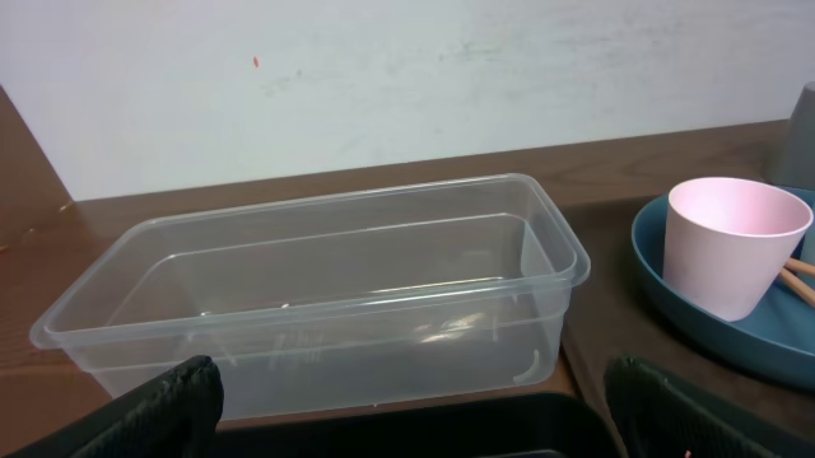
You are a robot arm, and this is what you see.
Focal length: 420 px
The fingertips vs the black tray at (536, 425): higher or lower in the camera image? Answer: The fingertips are higher in the camera image.
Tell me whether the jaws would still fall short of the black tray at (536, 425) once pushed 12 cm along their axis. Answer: no
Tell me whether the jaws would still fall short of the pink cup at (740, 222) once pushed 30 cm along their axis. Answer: no
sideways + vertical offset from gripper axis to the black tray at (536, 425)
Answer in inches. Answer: It's 2.8 in to the right and 5.0 in down.
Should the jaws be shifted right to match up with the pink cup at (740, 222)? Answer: yes
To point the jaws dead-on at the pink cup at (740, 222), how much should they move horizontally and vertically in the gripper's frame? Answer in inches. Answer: To center the pink cup at (740, 222) on the tool axis, the gripper moves 9.0 in to the right and 1.9 in down.
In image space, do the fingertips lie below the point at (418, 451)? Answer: No.
